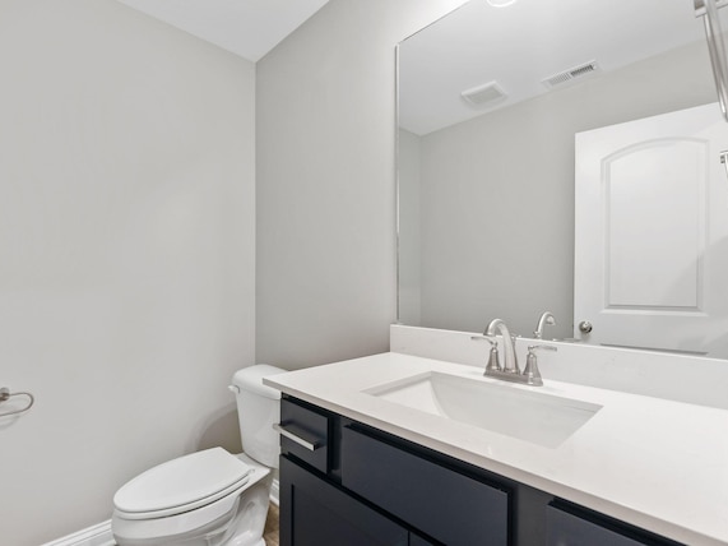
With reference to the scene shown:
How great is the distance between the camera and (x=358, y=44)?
1.62 m

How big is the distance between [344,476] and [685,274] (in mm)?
907

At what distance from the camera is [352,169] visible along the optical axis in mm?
1645

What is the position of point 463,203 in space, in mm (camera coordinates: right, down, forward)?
(338, -239, 1321)

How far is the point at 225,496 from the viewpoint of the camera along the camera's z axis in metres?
1.39

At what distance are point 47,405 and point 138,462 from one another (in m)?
0.48

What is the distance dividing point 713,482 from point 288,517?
94 cm

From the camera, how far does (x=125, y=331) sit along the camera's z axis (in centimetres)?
171

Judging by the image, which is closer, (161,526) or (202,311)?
(161,526)

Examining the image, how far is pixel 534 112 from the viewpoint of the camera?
1.16m

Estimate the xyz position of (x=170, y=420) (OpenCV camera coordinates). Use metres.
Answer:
(-0.96, 0.73, 1.85)

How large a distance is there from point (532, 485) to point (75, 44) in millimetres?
2217

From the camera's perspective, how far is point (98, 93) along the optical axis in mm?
1642

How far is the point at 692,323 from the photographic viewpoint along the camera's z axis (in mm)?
904

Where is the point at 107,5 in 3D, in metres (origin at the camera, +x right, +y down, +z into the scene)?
(-1.16, -1.20, 1.67)

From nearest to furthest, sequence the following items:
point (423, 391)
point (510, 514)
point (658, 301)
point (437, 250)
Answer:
point (510, 514) < point (658, 301) < point (423, 391) < point (437, 250)

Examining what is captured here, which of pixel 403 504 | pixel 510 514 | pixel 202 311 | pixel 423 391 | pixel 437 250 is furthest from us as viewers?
pixel 202 311

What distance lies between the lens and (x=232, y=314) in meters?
2.11

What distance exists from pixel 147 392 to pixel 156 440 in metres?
0.24

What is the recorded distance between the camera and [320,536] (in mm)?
937

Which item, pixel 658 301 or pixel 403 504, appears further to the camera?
pixel 658 301

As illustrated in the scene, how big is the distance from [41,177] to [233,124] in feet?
3.16

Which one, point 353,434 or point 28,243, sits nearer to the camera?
point 353,434
